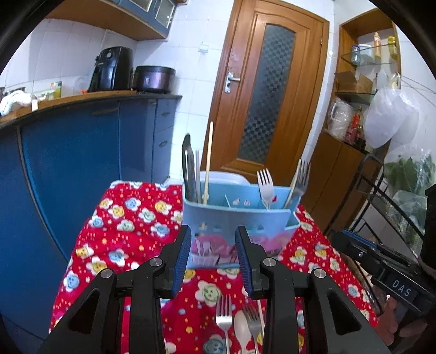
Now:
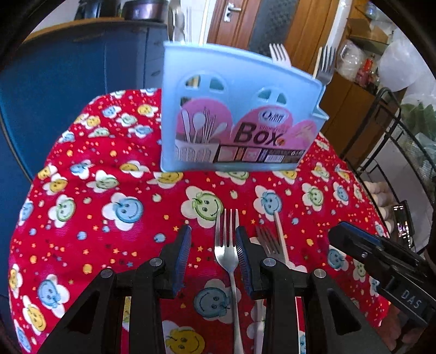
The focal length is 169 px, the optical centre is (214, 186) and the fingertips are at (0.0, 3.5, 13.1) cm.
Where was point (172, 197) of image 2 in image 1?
[189, 288]
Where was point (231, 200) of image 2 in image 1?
[226, 289]
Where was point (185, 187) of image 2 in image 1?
[197, 281]
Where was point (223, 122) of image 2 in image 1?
[221, 245]
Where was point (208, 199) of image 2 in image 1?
[212, 289]
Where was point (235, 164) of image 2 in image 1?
[230, 264]
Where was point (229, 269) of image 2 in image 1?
[224, 328]
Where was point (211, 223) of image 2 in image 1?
[214, 303]
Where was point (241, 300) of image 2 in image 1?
[232, 345]
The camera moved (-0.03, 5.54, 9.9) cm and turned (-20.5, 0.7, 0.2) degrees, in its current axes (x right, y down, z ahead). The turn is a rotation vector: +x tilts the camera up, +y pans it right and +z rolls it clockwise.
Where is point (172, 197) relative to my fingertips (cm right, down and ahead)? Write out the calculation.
In image 1: (189, 288)
Lens distortion: too large to triangulate
Depth by eye ~ 15.2 cm
Right of the camera = (x - centre x) * depth / focal length = (172 - 214) * 15.2 / 169 = -3.8 cm
Down from the camera = (y - centre y) * depth / focal length = (197 - 186) * 15.2 / 169 = 1.0 cm
Offset = (right, down, depth) - fingertips = (-3.8, 1.0, 15.2) - (0.0, 3.5, 13.1) = (-3.8, -2.5, 2.1) cm
Between the fingers? no
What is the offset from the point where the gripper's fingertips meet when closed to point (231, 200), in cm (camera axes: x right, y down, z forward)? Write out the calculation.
In image 1: (226, 289)
Lens distortion: too large to triangulate
Depth by eye ~ 16.4 cm
Right of the camera = (x - centre x) * depth / focal length = (231 - 214) * 16.4 / 169 = 1.6 cm
Down from the camera = (y - centre y) * depth / focal length = (200 - 186) * 16.4 / 169 = 1.4 cm
Offset = (right, down, depth) - fingertips = (1.6, 1.4, 16.4) - (0.0, 3.5, 13.1) = (1.6, -2.1, 3.3) cm
Between the fingers? no
